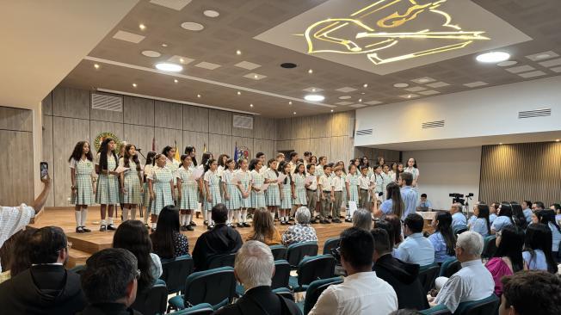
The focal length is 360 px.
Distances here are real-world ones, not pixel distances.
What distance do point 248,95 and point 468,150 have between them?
26.1 feet

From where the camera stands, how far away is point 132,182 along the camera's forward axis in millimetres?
5785

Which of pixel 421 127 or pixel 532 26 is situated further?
pixel 421 127

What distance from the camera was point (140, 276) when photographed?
198cm

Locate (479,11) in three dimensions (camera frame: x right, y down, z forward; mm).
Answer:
(2988, -2188, 5363)

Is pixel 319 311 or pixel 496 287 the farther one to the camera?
pixel 496 287

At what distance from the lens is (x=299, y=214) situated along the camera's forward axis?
3859mm

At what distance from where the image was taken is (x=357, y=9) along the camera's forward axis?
5402 mm

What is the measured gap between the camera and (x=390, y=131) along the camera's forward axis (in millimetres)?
12016

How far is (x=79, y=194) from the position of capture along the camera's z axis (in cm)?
536

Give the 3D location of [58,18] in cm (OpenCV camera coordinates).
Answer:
(-221, -138, 356)

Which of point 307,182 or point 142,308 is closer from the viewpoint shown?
point 142,308

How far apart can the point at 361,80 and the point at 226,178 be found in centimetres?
473

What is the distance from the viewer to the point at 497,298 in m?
2.03

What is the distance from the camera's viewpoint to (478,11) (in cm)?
537

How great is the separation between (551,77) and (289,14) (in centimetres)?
721

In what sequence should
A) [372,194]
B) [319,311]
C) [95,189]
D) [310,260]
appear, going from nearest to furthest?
[319,311] < [310,260] < [95,189] < [372,194]

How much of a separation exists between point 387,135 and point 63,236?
11401 mm

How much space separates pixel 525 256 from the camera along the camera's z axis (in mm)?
3129

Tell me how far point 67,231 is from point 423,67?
7733mm

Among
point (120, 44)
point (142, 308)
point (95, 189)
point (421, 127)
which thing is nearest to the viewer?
point (142, 308)

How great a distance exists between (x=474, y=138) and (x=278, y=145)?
7.78 meters

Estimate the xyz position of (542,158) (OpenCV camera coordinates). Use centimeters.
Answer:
(798, 4, 1089)
